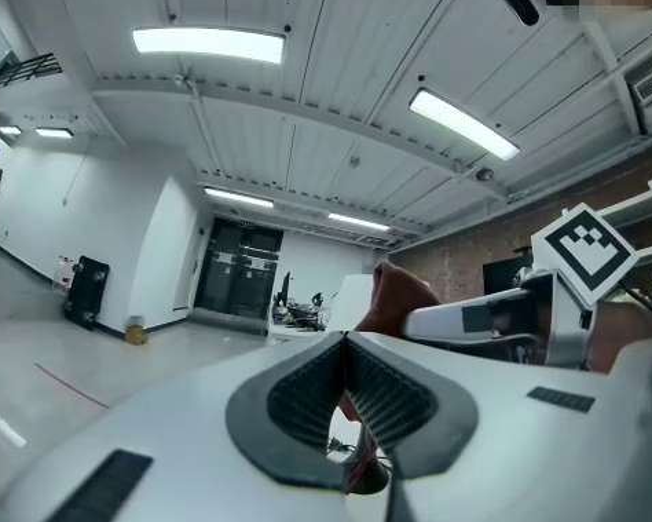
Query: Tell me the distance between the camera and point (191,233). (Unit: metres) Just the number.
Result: 3.75
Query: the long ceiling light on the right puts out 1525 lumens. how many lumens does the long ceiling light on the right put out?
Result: it puts out 1525 lumens.
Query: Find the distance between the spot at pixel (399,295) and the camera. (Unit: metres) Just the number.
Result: 0.18
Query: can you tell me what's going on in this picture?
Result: it's a wide-angle view from a gripper in a white industrial-style room, with ceiling lights, a dark door, a brick wall and a patterned marker tag on the right.
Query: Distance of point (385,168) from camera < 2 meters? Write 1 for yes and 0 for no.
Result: 0
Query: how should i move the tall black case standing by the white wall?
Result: keep it upright and go slowly
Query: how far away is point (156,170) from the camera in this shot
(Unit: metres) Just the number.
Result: 2.41
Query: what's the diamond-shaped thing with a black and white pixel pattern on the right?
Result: a fiducial marker tag
